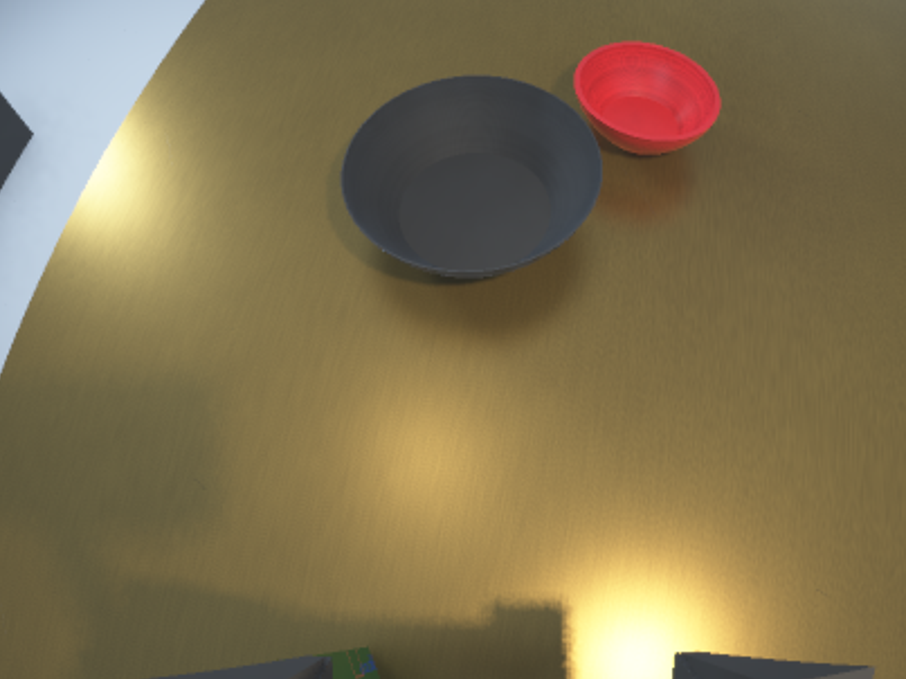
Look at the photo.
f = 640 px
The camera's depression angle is 64°.
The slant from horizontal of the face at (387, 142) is 61°.
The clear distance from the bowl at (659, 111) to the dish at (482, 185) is 13 mm.
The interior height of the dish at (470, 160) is 44 mm.
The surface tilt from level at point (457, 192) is 0°.
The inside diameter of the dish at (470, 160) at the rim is 141 mm.
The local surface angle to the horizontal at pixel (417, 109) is 64°.
